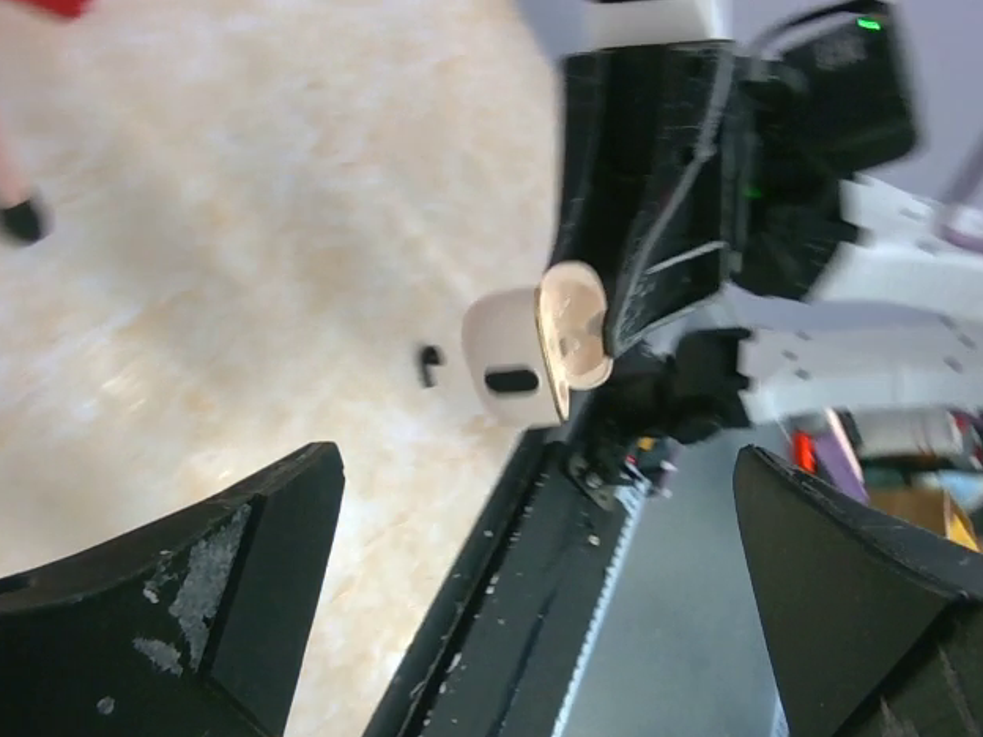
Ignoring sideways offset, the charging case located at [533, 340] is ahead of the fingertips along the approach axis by 0.073 m.
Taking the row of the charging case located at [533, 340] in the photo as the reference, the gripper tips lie below it.
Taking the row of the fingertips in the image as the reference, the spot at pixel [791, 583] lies below it.
